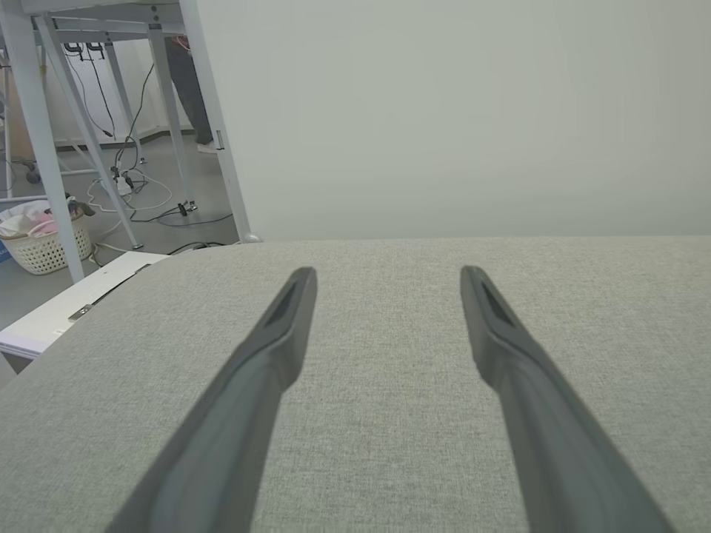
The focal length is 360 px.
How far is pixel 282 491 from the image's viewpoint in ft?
0.686

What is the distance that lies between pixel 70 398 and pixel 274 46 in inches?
21.54

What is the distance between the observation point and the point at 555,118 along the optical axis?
556mm

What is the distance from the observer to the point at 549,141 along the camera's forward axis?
0.576 m

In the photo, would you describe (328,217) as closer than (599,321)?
No

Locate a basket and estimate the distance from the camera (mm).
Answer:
(44, 240), 1175 mm

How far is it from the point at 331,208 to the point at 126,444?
1.755ft

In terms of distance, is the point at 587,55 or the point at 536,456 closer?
the point at 536,456

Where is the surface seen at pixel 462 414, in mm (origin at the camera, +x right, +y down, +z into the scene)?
(69, 96, 233)

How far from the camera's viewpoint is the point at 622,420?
216 millimetres

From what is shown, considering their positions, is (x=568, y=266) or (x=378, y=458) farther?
(x=568, y=266)

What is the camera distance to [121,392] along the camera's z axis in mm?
283

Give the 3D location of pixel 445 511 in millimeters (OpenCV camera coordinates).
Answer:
(48, 130, 190)

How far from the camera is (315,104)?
609 mm

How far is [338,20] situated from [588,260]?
490 mm

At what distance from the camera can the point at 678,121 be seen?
52.5 cm

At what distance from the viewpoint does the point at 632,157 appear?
566 millimetres

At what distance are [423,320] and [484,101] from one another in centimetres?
43.0
